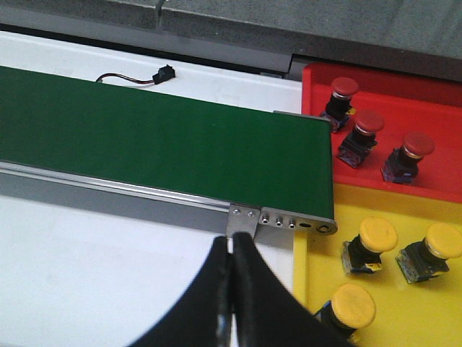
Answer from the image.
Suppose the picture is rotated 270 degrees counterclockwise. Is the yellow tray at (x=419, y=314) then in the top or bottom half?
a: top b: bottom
b
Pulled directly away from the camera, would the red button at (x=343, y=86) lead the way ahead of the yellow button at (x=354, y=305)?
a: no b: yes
b
